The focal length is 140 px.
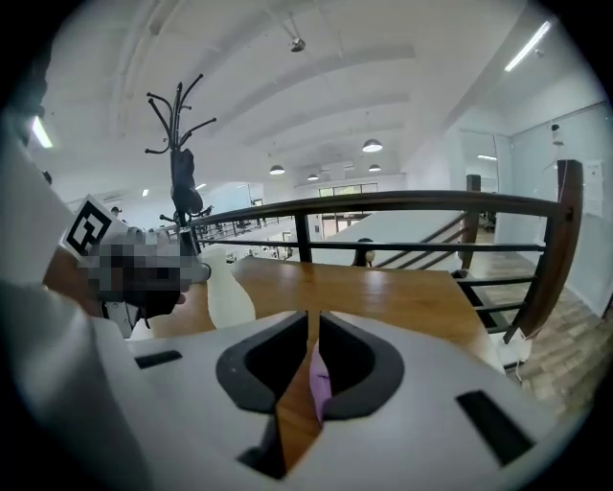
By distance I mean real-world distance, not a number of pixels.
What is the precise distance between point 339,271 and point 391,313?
0.869 ft

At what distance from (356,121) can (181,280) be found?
16.231 feet

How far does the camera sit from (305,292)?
0.44 m

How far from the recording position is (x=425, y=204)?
1.534ft

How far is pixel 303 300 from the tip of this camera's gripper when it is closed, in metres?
0.32

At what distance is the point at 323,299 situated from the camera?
402 mm

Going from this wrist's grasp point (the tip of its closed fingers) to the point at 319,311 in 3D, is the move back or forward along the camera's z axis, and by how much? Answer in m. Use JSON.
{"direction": "forward", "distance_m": 0.250}

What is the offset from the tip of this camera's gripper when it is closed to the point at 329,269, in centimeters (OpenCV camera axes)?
(8.8, 6.0, 47.3)

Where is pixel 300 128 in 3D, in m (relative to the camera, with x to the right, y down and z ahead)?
(-0.294, -3.410, 3.706)

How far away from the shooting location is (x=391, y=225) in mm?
1773

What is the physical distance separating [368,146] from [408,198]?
3.46m

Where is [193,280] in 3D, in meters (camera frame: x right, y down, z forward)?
(-0.145, 0.048, 0.149)

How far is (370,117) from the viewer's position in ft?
10.09

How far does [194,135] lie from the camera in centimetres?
283.5

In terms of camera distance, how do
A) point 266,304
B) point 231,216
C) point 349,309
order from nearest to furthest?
point 349,309
point 266,304
point 231,216

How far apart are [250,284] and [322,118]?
14.990 feet

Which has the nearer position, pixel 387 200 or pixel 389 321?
pixel 389 321

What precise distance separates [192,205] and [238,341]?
2.387 ft

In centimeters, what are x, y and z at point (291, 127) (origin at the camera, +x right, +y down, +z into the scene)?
(-54.1, -338.5, 358.2)

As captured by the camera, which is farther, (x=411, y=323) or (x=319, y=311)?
(x=319, y=311)

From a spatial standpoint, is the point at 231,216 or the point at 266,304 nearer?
the point at 266,304

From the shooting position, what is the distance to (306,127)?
143.77 inches

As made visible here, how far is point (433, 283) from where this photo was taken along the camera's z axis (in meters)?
0.37

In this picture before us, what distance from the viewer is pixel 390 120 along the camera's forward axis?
9.941 ft

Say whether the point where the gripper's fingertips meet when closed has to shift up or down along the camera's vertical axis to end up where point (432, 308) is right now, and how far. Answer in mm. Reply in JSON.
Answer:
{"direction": "down", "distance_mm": 114}

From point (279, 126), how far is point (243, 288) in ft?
15.30

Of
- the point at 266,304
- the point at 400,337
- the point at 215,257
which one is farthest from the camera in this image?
the point at 266,304
